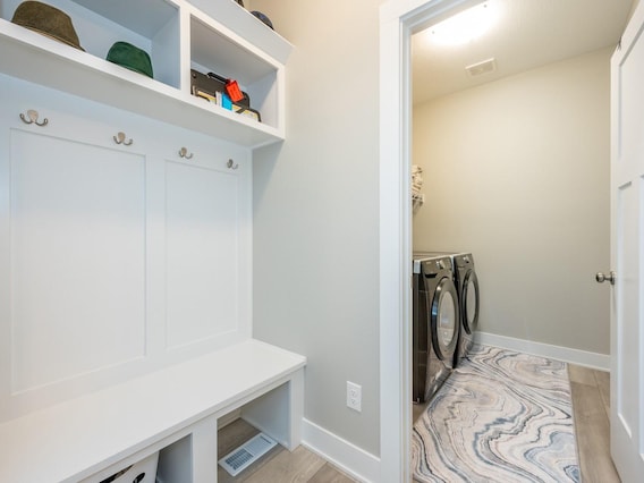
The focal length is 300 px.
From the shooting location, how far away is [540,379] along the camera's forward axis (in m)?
2.32

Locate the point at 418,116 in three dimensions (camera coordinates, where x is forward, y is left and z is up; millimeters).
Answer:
(3286, -1041, 1364)

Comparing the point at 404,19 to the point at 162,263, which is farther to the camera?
the point at 162,263

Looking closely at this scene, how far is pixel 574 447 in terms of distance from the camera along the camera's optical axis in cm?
159

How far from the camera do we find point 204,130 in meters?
1.50

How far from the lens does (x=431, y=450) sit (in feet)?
5.13

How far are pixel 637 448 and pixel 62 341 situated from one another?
2.19m

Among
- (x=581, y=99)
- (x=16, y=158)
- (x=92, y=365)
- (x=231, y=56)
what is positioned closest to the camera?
(x=16, y=158)

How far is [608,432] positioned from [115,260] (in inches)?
106

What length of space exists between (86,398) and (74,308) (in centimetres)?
37

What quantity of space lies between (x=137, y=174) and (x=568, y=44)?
314cm

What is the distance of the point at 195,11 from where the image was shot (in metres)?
1.17

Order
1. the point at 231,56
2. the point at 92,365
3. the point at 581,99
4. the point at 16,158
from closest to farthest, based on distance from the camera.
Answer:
the point at 16,158, the point at 92,365, the point at 231,56, the point at 581,99

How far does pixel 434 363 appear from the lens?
1.96 metres

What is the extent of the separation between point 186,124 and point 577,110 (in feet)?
9.85

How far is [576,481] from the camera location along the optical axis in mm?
1382

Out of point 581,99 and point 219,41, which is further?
point 581,99

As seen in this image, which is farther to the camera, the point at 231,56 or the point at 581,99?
the point at 581,99

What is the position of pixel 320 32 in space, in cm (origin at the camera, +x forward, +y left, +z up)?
(146, 1, 103)

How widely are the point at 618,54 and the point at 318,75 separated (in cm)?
133

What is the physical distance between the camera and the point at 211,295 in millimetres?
1620

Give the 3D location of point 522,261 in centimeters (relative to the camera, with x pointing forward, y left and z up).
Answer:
(280, -181, -18)

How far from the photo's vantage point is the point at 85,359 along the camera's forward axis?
3.89 ft
